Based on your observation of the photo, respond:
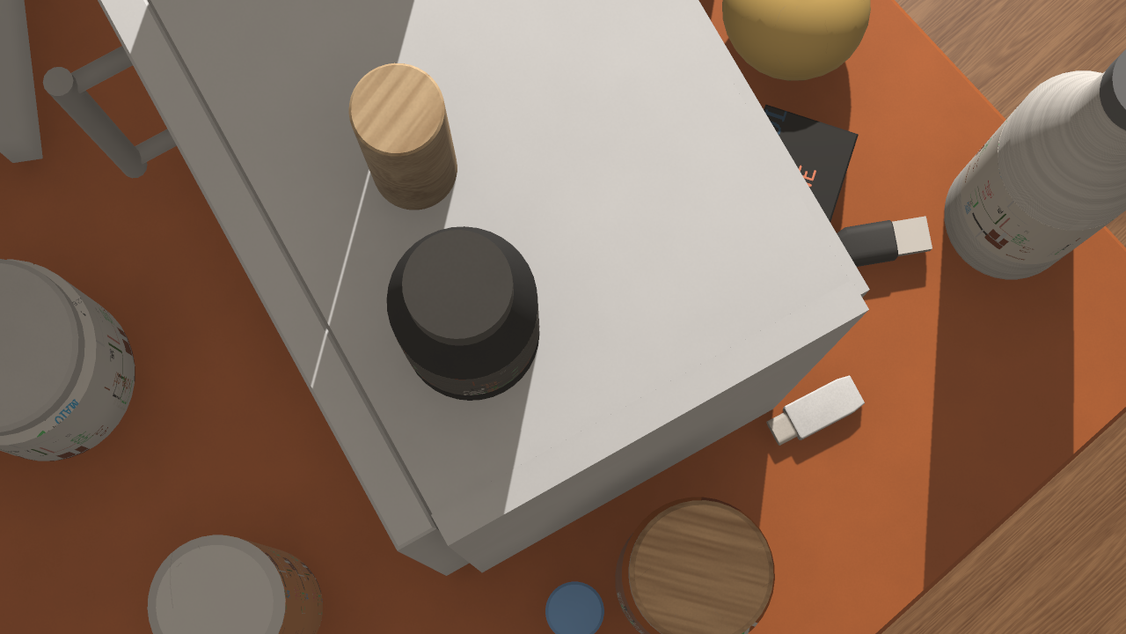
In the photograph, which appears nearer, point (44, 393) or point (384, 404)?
point (384, 404)

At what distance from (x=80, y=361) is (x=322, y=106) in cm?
23.1

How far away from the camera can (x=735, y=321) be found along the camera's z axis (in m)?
0.64

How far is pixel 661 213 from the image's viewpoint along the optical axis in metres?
0.64

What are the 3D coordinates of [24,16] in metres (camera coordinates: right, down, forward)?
(-0.251, -0.140, 0.938)

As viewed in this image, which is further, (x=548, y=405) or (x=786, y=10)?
(x=786, y=10)

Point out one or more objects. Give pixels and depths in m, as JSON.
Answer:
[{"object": "cylinder", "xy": [405, 135], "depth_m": 0.568}]

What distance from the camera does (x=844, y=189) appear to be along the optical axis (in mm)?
934

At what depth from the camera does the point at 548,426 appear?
24.81 inches

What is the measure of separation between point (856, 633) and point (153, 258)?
0.36 metres

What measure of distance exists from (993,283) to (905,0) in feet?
2.50

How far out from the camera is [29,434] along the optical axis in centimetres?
82.9

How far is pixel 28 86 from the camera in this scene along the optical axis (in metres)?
0.93

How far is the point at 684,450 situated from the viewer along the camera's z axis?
0.84 m

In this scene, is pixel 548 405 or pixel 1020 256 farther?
pixel 1020 256

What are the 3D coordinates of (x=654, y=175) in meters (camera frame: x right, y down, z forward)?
(0.029, -0.045, 0.643)

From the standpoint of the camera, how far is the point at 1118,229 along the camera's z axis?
1.62 metres

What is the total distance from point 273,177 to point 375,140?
8.5 cm
